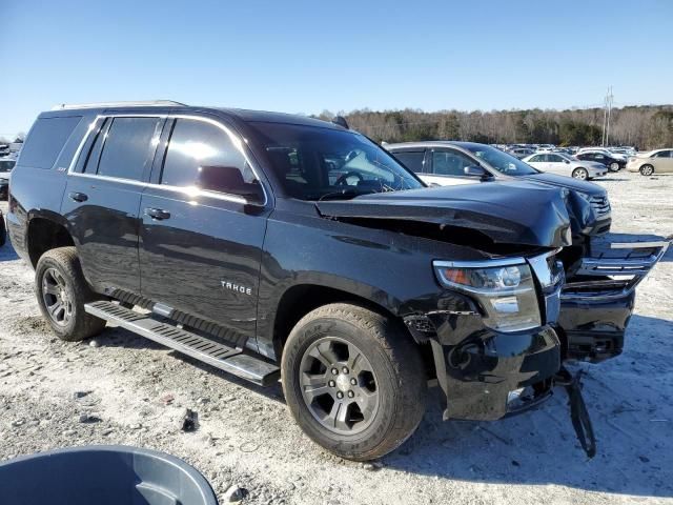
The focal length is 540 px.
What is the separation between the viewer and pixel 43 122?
537 cm

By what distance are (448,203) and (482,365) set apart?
2.82 feet

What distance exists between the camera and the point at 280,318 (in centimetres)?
337

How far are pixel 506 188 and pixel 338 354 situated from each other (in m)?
1.43

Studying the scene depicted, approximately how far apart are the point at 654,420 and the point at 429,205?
7.43 ft

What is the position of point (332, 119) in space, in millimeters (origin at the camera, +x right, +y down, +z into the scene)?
(-35, -1280, 5191)

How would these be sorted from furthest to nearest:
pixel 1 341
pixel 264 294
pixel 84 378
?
pixel 1 341 → pixel 84 378 → pixel 264 294

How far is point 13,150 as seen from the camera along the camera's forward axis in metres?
47.1

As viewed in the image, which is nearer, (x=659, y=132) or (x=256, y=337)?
(x=256, y=337)

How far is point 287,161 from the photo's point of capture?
371cm

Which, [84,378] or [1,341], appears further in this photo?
[1,341]

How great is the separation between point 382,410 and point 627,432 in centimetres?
176

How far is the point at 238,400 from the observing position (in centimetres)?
387

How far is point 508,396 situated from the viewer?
109 inches

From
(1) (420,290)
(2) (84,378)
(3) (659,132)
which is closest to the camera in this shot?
(1) (420,290)

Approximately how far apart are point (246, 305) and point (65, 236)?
276 centimetres

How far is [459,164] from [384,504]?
774 cm

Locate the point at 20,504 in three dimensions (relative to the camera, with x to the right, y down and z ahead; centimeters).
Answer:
(-87, 70, 149)

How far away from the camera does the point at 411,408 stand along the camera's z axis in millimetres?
2824

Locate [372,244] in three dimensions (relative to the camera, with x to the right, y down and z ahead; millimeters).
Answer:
(195, -42, 2900)

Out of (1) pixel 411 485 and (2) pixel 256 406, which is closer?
(1) pixel 411 485

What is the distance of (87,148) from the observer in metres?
4.75

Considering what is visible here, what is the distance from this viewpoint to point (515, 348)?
2.74m
